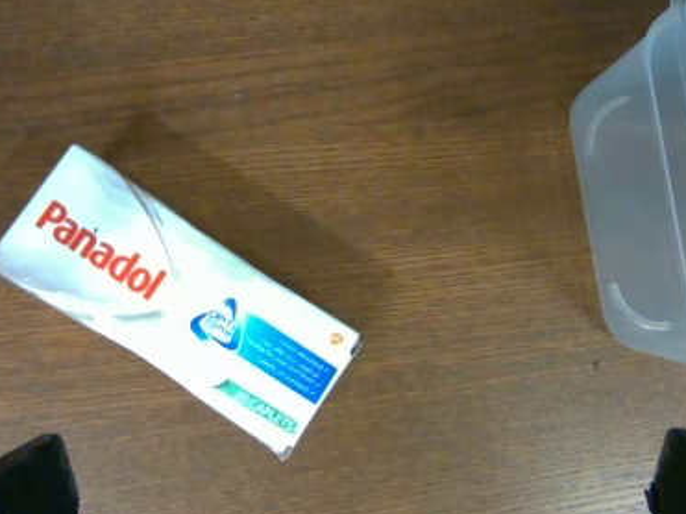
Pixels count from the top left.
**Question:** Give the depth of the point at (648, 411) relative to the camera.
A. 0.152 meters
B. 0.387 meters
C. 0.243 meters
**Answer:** C

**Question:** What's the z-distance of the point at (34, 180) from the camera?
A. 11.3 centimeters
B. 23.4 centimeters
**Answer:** B

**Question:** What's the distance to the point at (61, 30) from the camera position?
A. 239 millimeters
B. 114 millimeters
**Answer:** A

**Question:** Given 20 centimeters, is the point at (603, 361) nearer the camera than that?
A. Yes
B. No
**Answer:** B

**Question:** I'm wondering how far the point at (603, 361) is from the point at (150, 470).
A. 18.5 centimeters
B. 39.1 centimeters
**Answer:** A

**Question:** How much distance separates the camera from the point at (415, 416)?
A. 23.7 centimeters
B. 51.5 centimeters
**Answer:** A

